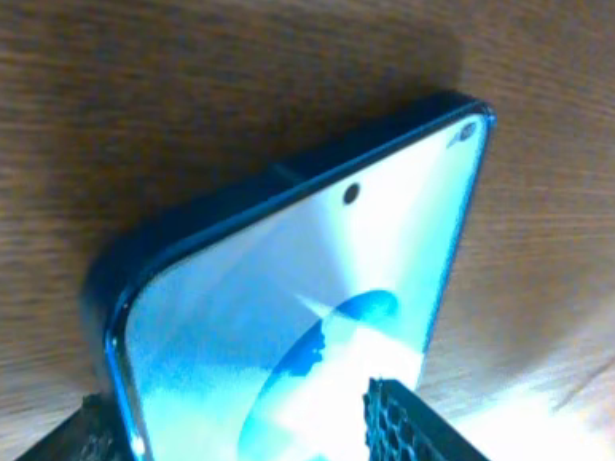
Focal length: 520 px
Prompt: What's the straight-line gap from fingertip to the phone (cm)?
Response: I'd put it at 2.8 cm.

